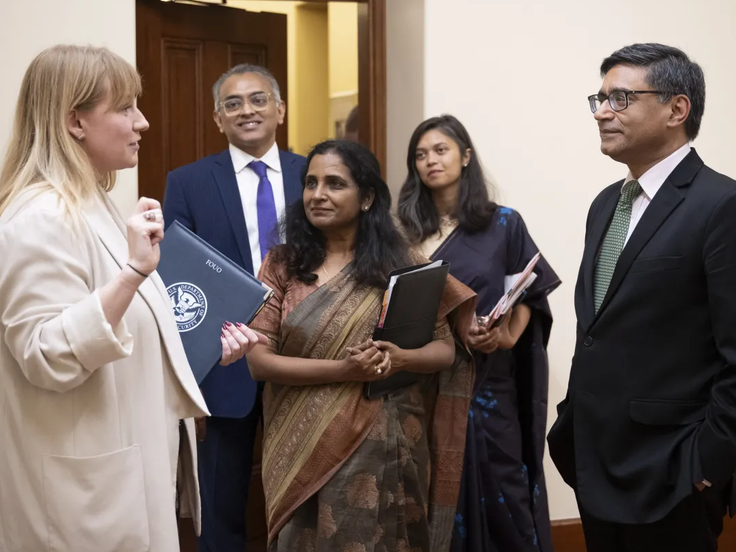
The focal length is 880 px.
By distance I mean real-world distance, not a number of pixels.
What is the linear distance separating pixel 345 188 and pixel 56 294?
1262 mm

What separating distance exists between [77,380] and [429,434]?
5.10 ft

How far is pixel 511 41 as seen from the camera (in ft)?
11.9

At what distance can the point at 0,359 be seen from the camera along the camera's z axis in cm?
159

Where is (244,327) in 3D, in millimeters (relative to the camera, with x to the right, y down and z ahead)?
(-287, 119, 2039)

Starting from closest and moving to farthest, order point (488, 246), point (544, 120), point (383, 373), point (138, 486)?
point (138, 486) → point (383, 373) → point (488, 246) → point (544, 120)

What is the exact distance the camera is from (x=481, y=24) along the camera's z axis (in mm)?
3592

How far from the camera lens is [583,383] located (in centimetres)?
207

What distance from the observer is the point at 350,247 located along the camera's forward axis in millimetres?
2693

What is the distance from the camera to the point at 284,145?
4320mm

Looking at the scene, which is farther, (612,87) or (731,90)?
(731,90)

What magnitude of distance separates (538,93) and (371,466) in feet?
6.21

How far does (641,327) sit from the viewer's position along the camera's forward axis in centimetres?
195

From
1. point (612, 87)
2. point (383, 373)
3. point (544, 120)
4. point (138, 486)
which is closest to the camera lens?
point (138, 486)

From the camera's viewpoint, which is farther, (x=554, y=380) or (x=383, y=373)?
(x=554, y=380)

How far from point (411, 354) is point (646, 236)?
0.83m

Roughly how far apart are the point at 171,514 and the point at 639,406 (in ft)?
3.36

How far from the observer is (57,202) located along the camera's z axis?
1564 mm

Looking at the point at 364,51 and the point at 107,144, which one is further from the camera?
the point at 364,51

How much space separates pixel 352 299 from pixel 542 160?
146cm

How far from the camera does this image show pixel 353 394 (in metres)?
2.51

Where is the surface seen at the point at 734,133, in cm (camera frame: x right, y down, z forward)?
(158, -61, 378)

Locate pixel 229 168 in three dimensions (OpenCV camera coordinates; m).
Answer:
(-0.49, -0.38, 3.11)
